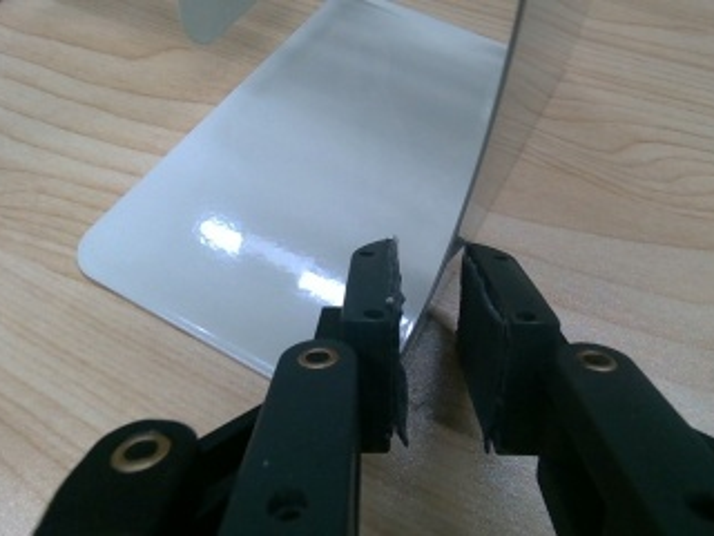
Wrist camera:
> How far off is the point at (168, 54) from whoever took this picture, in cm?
Approximately 16.5 cm.
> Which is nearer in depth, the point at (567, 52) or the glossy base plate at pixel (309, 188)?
The glossy base plate at pixel (309, 188) is the nearer one.
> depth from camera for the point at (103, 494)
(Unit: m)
0.053 m, roughly.
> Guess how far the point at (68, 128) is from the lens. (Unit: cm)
Approximately 14.8 cm.
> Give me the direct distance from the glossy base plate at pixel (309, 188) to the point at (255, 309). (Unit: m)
approx 0.038 m
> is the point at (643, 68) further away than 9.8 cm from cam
Yes
